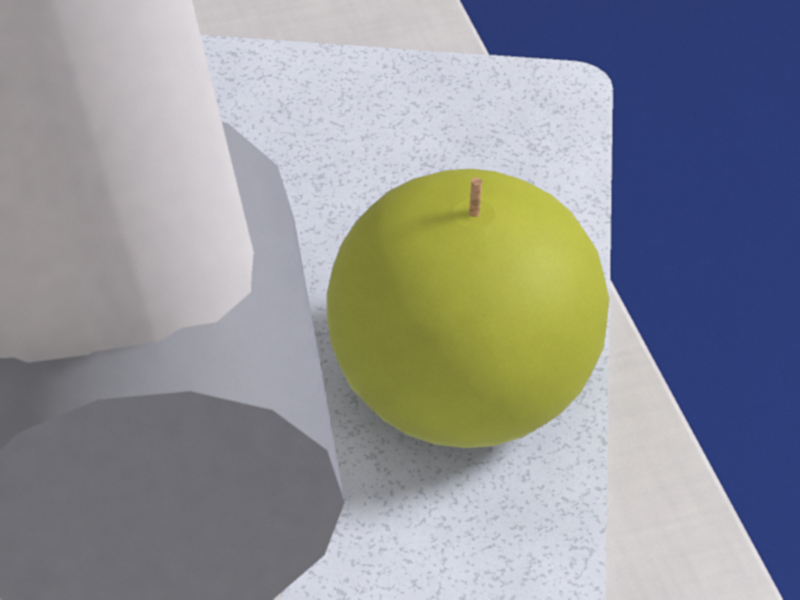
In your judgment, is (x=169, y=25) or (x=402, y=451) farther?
(x=402, y=451)

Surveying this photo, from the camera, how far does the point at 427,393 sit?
0.508 m

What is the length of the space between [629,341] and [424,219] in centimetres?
8.7

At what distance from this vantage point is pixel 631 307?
1.430 metres

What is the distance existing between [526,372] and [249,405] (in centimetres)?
21.6

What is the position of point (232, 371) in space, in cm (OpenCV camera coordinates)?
(-2.3, 1.0, 29.9)

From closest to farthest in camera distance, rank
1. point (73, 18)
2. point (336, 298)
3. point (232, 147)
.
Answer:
point (73, 18)
point (232, 147)
point (336, 298)

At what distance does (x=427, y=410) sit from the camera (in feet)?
1.679

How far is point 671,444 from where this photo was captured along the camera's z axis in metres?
0.548

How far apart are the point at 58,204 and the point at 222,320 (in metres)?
0.037

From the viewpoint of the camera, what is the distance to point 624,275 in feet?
4.757

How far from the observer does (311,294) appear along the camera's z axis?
1.900 ft

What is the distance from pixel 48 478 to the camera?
0.301 metres

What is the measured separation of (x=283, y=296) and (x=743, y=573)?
0.233 metres

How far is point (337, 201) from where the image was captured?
604 millimetres

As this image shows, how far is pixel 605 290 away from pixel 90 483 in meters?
0.243

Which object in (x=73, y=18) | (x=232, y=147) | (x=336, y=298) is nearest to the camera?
(x=73, y=18)

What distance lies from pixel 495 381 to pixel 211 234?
0.215m

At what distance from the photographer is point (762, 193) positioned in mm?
1509

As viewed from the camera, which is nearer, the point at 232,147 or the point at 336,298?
the point at 232,147

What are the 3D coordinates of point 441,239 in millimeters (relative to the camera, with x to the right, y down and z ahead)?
(10, -14, 507)

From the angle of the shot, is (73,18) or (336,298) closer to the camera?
(73,18)

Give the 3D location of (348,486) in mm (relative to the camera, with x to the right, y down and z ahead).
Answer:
(-12, 45, 534)
